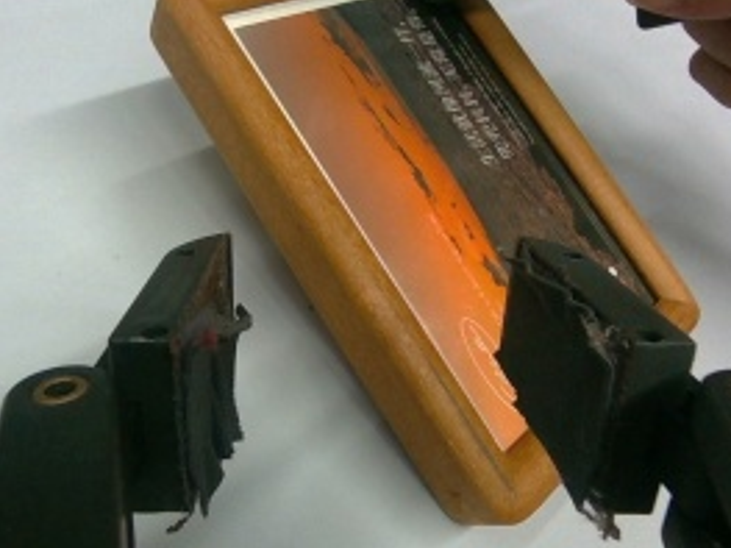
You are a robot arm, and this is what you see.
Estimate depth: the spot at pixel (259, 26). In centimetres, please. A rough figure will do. 17
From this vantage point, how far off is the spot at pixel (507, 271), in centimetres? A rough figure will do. 18
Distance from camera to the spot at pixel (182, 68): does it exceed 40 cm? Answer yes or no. No
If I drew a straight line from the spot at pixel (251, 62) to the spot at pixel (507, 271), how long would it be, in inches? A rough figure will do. 4
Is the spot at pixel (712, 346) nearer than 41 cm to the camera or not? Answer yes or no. Yes
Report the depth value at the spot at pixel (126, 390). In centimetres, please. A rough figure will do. 7
